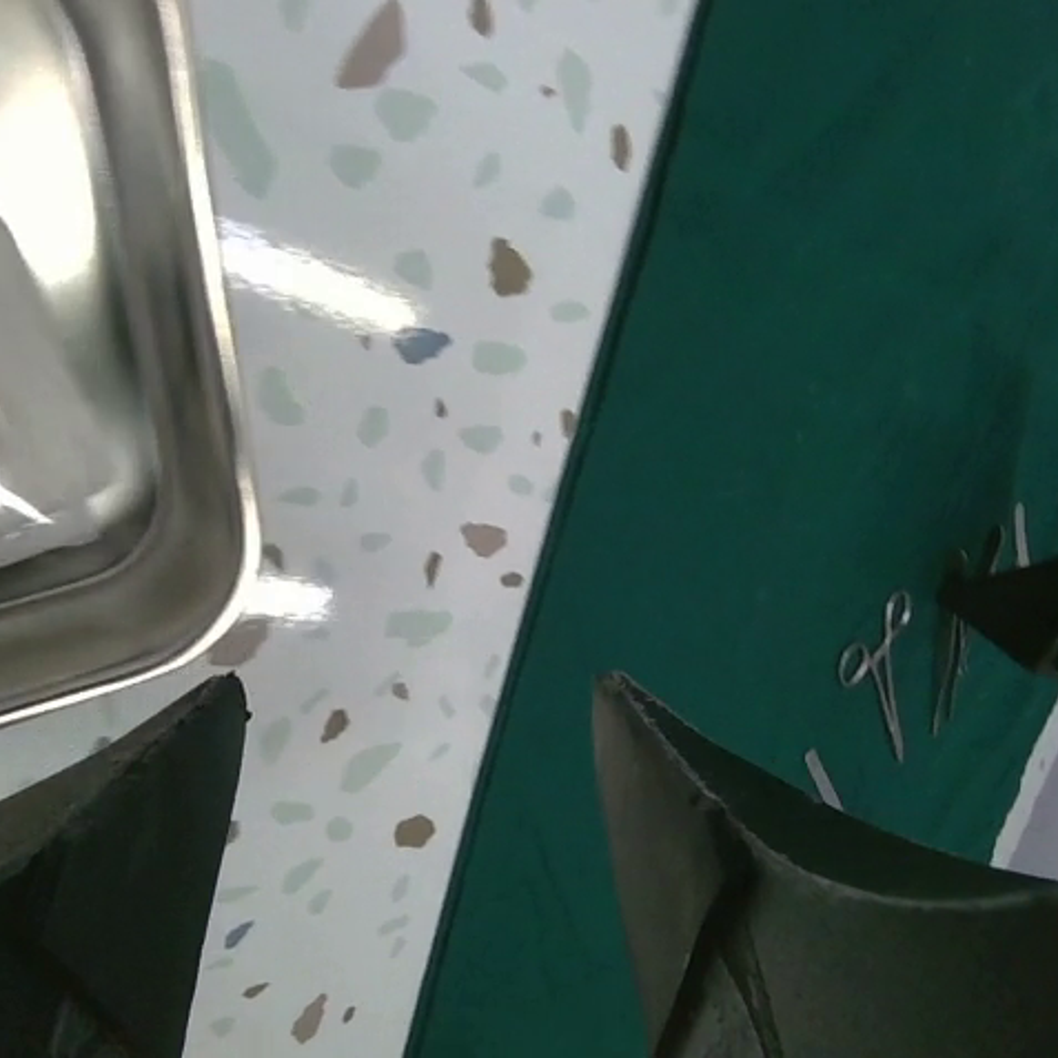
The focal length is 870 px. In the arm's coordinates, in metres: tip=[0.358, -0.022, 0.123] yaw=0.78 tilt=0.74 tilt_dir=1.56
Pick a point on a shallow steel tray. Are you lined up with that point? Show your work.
Shallow steel tray: pixel (49, 105)
Going straight down, the gripper lands at: (271, 563)
Offset right in the picture ≈ -0.027 m
Offset up in the picture ≈ 0.098 m
Picture right, in the arm's axes = (cos(yaw), sin(yaw)) = (cos(0.78), sin(0.78)) = (0.711, 0.703)
Picture up, in the arm's axes = (-sin(yaw), cos(yaw)) = (-0.703, 0.711)
Move = offset right · picture right + offset up · picture up = -0.027 · (0.711, 0.703) + 0.098 · (-0.703, 0.711) = (-0.088, 0.051) m
Goal = tip + move = (0.358, -0.022) + (-0.088, 0.051) = (0.270, 0.029) m
Distance to move = √((-0.088)² + 0.051²) = 0.102 m
Lined up (within 0.02 m)? 0.102 ≥ 0.02, so no
